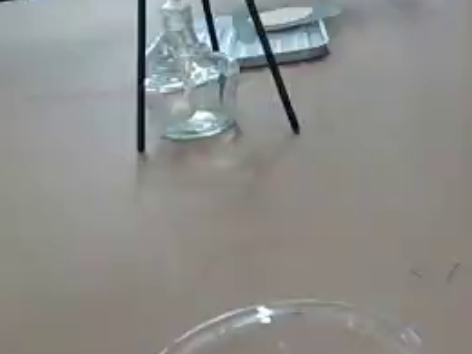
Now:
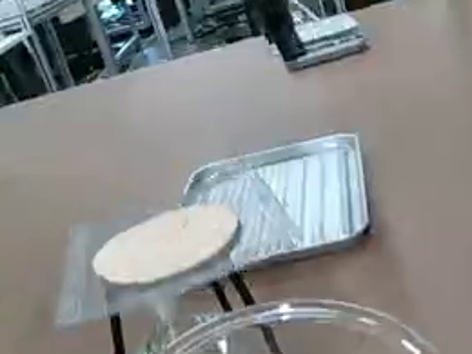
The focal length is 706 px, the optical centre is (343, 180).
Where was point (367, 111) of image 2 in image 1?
[323, 3]
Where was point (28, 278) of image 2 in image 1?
[15, 84]
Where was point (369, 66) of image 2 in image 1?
out of view
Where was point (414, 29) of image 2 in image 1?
out of view
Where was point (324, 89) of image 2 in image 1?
out of view
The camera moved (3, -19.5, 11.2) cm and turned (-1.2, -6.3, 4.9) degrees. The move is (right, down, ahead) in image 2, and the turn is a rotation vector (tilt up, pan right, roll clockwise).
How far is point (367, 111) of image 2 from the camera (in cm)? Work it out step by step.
In image 1: (323, 3)
Lens distortion: small
Without the rotation = (323, 3) rotated by (1.2, 6.3, -4.9) degrees = (385, -14)
Disparity in y = -14 − 111 = -125 px
Pixels from centre = -14 − 180 = -194 px
Depth = (focal length × move down − pixels from centre × move ahead) / disparity = (706 × (-19.5) − (-194) × 11.2) / (-125) = (-13767 − (-2172.8)) / (-125) = -11594.2 / (-125) = 92.8 cm
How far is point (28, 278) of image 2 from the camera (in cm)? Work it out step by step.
In image 1: (15, 84)
Lens distortion: small
Without the rotation = (15, 84) rotated by (1.2, 6.3, -4.9) degrees = (97, 97)
Disparity in y = 97 − 278 = -181 px
Pixels from centre = 97 − 180 = -83 px
Depth = (focal length × move down − pixels from centre × move ahead) / disparity = (706 × (-19.5) − (-83) × 11.2) / (-181) = (-13767 − (-929.6)) / (-181) = -12837.4 / (-181) = 70.9 cm
